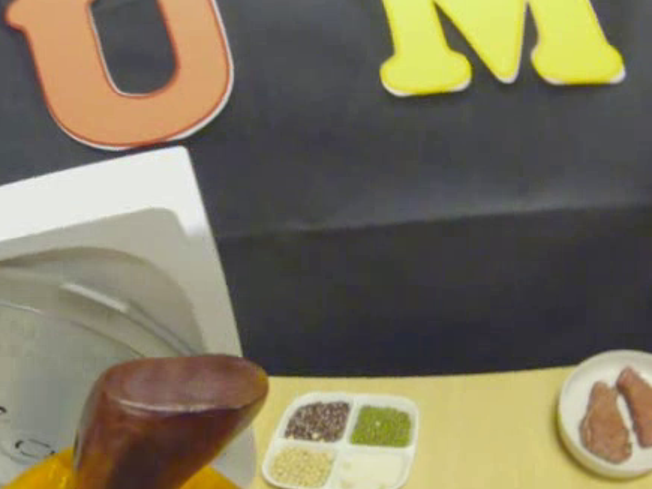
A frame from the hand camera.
Question: please estimate depth for the sectioned grain tray near (342, 441)
a: 38.8 inches
b: 76.9 inches
c: 19.6 inches
Answer: c

Question: Find the distance between the wooden spoon near (152, 444) and the camera.
a: 2.7 inches
b: 5.9 inches
c: 4.0 inches
Answer: a

Question: Taking the spot at pixel (131, 335) as the reference, how far behind it is the spot at pixel (406, 479) in depth?
a: 33.8 inches
b: 11.4 inches
c: 19.7 inches
d: 58.2 inches
Answer: b

Question: By what amount is the spot at pixel (33, 311) deeper than the spot at pixel (128, 455)?
a: 4.7 inches
b: 2.7 inches
c: 1.5 inches
d: 8.3 inches
Answer: b

Question: How do the spot at pixel (463, 362) and the spot at pixel (39, 135) compare, which is closer to the camera?
a: the spot at pixel (39, 135)
b: the spot at pixel (463, 362)
Answer: a

Question: Work out how far the spot at pixel (171, 126) is from the camera's viewpoint.
a: 23.2 inches
b: 12.9 inches
Answer: a

Question: Estimate how far the spot at pixel (128, 455) lies from the wooden spoon near (152, 444) in the physical scene.
Answer: 0.2 inches.

